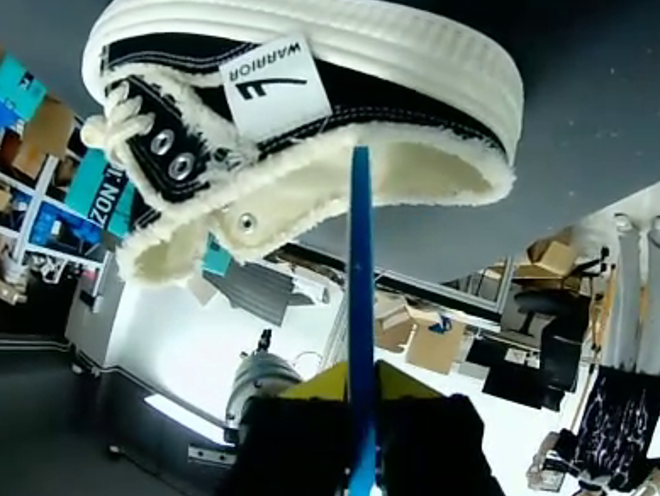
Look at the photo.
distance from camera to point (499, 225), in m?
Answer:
I'd estimate 0.288 m.
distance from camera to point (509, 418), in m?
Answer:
I'd estimate 2.838 m.
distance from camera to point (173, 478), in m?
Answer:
I'd estimate 2.977 m.
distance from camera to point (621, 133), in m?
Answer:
I'd estimate 0.117 m.
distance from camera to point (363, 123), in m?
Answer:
I'd estimate 0.112 m.
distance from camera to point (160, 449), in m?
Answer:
I'd estimate 3.133 m.
